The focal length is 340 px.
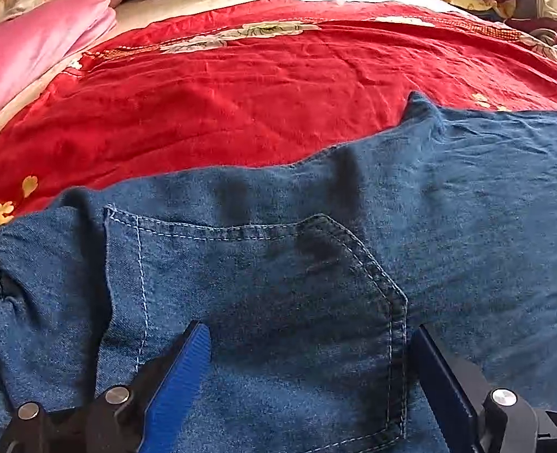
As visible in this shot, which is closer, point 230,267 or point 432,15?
point 230,267

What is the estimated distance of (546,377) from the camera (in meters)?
0.093

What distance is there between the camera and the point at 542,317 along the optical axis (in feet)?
0.357

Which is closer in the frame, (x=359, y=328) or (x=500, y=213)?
(x=359, y=328)

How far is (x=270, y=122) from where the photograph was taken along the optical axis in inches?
8.70

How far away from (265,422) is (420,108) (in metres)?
0.195

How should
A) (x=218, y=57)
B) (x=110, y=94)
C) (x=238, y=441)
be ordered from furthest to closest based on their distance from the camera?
(x=218, y=57) > (x=110, y=94) > (x=238, y=441)

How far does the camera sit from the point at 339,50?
1.028ft

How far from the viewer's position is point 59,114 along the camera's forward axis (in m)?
0.245

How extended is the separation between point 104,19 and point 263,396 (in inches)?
36.46

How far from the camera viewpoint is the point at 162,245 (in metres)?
0.130

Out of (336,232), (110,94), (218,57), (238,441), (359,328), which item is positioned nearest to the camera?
(238,441)

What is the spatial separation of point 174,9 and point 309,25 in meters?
0.574

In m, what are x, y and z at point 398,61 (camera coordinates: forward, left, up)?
(0.299, -0.119, 0.172)

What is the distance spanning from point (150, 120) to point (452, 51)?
0.358 metres

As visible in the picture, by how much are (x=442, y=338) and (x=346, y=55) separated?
0.969 feet

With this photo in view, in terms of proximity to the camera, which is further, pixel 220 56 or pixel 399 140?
pixel 220 56

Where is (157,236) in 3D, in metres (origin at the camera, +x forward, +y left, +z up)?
(0.131, 0.050, -0.004)

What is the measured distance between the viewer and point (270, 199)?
147mm

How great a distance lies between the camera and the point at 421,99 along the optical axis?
197mm

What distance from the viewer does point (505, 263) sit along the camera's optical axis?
0.125 metres

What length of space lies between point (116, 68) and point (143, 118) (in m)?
0.183

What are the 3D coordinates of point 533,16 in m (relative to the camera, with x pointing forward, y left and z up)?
(1.125, -1.304, 1.158)
